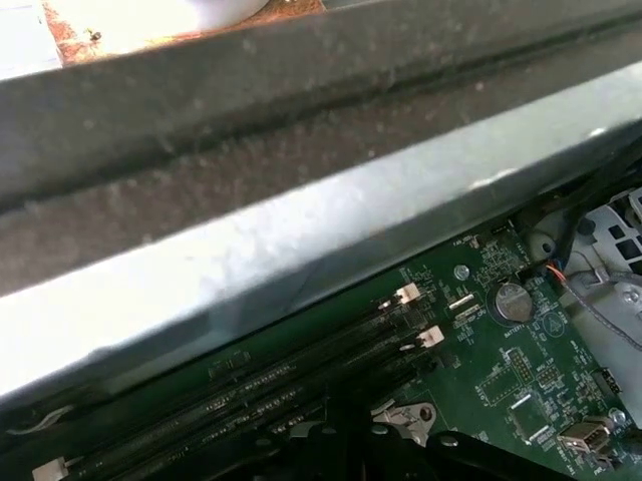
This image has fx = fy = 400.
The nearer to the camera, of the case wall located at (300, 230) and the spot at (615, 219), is the case wall located at (300, 230).
